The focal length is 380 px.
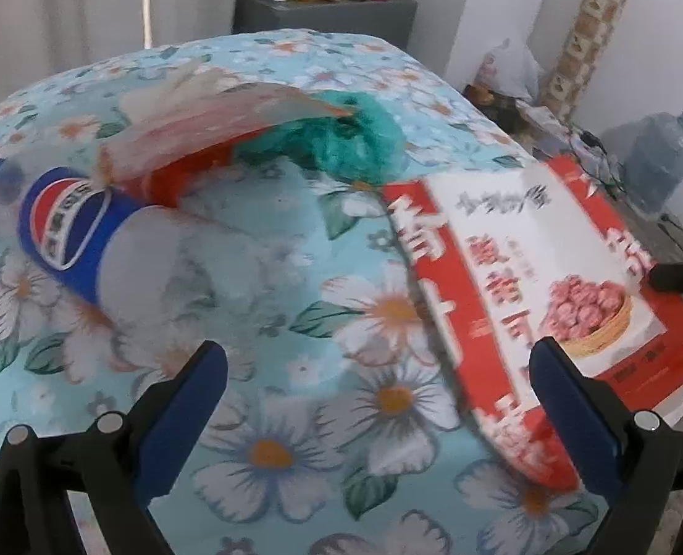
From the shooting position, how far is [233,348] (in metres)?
0.180

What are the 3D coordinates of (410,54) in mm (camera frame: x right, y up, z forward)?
(262, 883, 1301)

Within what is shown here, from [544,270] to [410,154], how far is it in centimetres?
14.4

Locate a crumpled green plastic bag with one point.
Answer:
[353,137]

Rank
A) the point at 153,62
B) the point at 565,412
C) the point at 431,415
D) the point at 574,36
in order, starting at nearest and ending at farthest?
the point at 565,412
the point at 431,415
the point at 153,62
the point at 574,36

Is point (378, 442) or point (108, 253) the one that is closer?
point (108, 253)

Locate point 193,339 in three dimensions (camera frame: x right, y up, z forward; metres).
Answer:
(-0.074, -0.032, 0.179)

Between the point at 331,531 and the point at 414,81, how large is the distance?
446 millimetres

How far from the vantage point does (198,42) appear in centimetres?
39.8

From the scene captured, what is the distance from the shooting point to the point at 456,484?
14.6cm

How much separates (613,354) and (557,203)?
119mm

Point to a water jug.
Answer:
(662, 156)

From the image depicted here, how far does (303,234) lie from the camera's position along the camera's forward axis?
0.751ft

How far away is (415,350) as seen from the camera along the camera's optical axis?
0.629 feet

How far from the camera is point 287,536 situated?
5.13 inches

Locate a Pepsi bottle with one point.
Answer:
(69,230)

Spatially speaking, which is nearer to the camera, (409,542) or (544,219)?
(409,542)

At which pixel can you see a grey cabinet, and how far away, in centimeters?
(322,14), 86.4 centimeters

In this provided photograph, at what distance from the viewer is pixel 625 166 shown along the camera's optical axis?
116.0cm

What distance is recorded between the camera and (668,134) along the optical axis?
909 millimetres

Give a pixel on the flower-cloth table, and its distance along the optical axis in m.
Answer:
(279,459), 0.152 m

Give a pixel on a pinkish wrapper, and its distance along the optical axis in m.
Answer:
[217,119], 0.187 m

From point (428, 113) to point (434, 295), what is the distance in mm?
241
